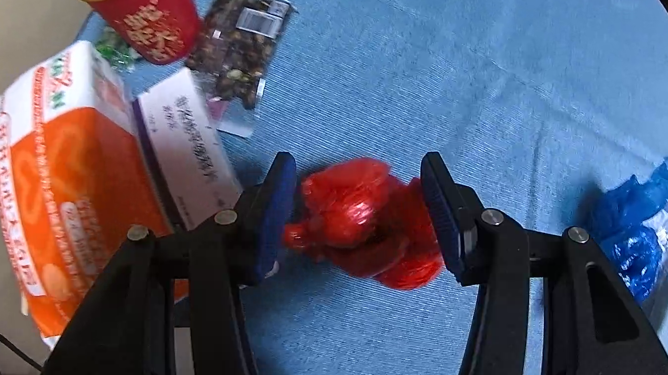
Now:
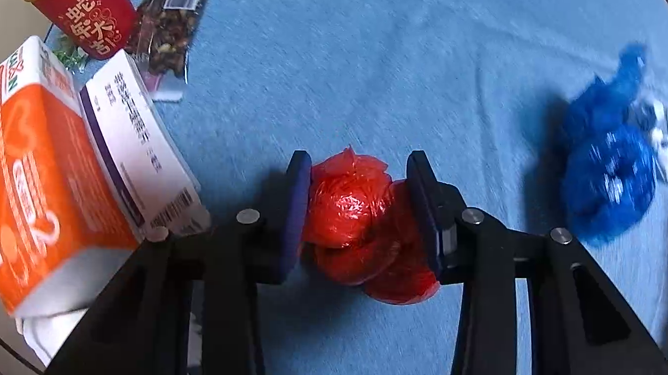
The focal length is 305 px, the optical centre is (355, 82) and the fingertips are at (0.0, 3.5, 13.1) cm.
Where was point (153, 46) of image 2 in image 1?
[222, 69]
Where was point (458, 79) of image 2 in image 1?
[519, 157]
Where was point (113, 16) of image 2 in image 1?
[179, 26]
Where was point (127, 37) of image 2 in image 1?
[190, 48]
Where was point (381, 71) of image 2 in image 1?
[456, 142]
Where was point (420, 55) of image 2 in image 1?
[492, 130]
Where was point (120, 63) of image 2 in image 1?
[183, 84]
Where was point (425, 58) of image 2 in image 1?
[495, 133]
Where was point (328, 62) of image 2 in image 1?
[407, 124]
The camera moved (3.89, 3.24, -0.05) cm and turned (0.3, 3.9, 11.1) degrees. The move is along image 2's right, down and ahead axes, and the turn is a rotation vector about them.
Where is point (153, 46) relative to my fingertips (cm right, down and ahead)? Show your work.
In image 1: (222, 69)
Lens distortion: too large to triangulate
Depth ≈ 16.4 cm
Right of the camera ≈ -13.0 cm
Down from the camera ≈ -2.3 cm
Offset = (right, down, depth) - fingertips = (-13.0, -2.3, 16.4) - (0.0, 3.5, 13.1) = (-13.0, -5.8, 3.3) cm
Would closing now pinch that exact spot? no
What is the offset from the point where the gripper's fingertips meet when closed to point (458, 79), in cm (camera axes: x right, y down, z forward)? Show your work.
In image 1: (519, 157)
Lens distortion: too large to triangulate
Depth ≈ 18.3 cm
Right of the camera ≈ 6.4 cm
Down from the camera ≈ -0.2 cm
Offset = (right, down, depth) - fingertips = (6.4, -0.2, 18.3) - (0.0, 3.5, 13.1) = (6.4, -3.7, 5.2) cm
Would closing now pinch that exact spot? no
